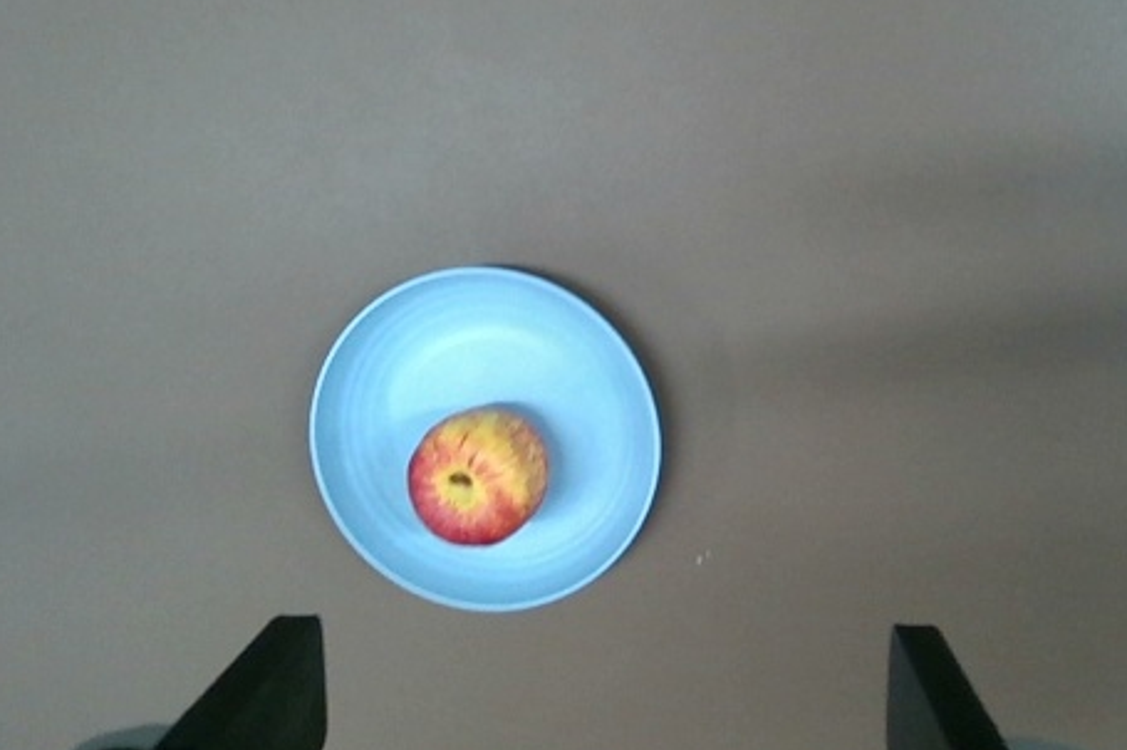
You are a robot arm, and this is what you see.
Which is more likely to get stuck when fed through a small hole, the apple or the blue plate at column 590, row 357?
Answer:
the blue plate
Does the apple need a bigger clear spot on the shelf than the blue plate at column 590, row 357 before the robot sets it down?
Answer:
no
